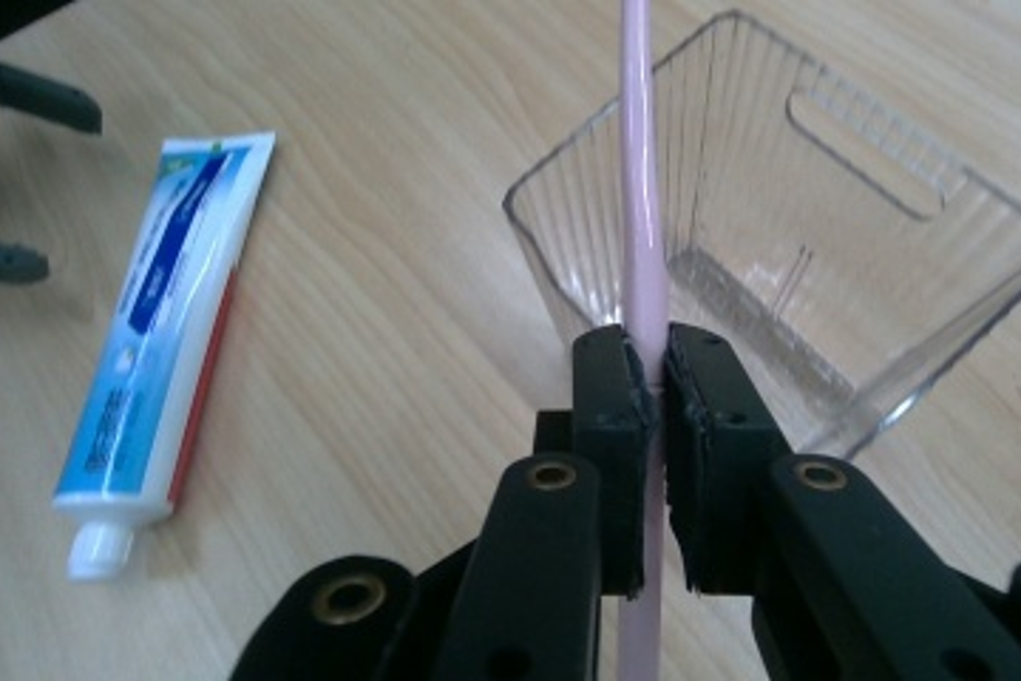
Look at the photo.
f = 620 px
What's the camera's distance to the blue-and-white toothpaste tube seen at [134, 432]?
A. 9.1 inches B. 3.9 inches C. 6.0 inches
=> A
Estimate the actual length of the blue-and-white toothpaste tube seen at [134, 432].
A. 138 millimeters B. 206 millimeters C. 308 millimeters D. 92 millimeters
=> B
